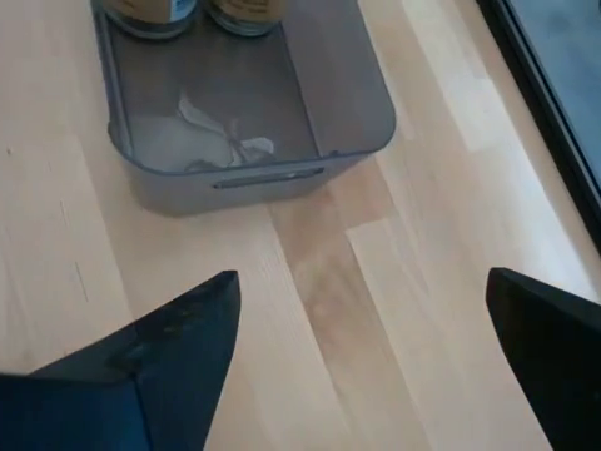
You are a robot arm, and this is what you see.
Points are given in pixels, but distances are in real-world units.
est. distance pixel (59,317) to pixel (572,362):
21.9 cm
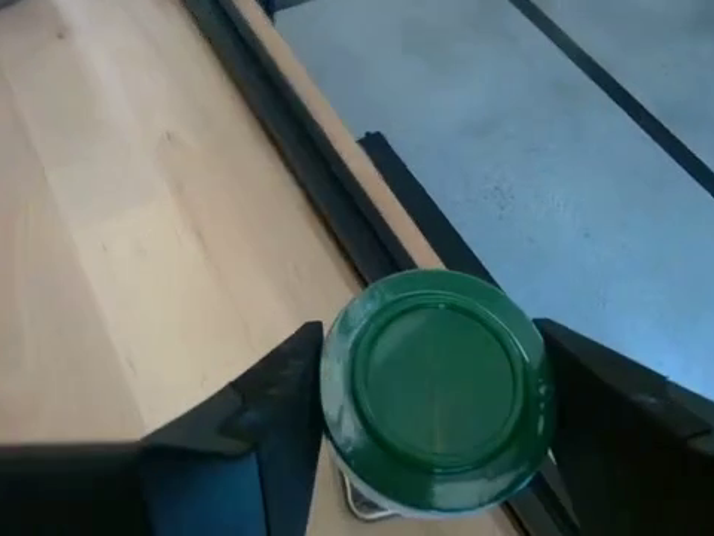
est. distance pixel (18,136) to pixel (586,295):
105.3 cm
